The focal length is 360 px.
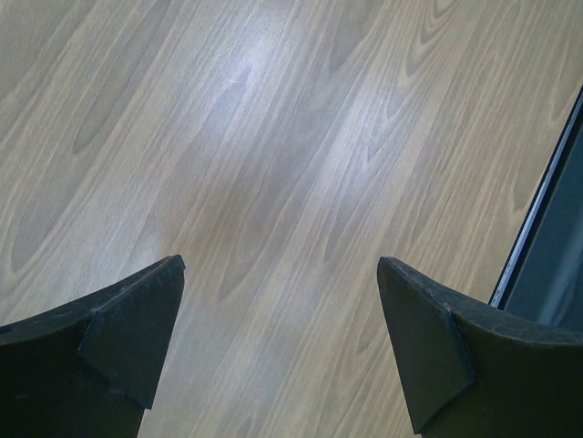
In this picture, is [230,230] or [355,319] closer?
[230,230]

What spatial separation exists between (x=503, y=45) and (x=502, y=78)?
0.109ft

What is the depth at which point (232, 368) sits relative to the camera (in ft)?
0.974

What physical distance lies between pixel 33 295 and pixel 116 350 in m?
0.219

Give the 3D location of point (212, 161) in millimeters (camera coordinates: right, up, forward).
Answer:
(-66, 51, 289)

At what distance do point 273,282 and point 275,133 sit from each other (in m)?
0.126

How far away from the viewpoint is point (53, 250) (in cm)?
26.2

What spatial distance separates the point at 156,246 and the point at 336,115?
0.618ft

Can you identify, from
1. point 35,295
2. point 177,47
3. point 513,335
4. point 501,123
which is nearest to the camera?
point 513,335

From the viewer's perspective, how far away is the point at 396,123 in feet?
1.081

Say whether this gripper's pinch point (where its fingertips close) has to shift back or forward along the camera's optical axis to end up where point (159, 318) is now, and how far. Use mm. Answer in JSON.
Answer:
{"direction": "back", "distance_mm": 24}

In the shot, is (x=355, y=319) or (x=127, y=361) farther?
(x=355, y=319)

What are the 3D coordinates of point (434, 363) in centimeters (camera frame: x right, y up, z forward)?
(3.8, -3.7, 9.5)

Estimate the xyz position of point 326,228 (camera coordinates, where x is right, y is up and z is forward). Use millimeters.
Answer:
(29, -4, 315)

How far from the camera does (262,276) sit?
0.989ft

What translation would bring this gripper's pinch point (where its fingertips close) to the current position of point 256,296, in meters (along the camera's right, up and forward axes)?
(-0.026, -0.044, 0.151)

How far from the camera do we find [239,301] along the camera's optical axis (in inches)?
11.70

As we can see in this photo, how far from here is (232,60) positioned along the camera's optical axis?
291 mm

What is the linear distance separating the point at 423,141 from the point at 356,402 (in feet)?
0.823

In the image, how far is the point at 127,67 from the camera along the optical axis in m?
0.272

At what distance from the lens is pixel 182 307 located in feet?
0.937

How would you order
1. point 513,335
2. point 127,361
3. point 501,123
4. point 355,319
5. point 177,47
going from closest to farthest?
point 513,335 < point 127,361 < point 177,47 < point 355,319 < point 501,123

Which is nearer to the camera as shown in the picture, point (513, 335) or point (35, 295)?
point (513, 335)

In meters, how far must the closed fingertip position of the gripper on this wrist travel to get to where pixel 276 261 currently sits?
0.156

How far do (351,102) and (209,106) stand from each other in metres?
0.124

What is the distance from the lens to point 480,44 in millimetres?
351

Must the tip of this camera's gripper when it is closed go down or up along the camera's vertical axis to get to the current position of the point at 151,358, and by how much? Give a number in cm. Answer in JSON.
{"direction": "down", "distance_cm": 2.8}
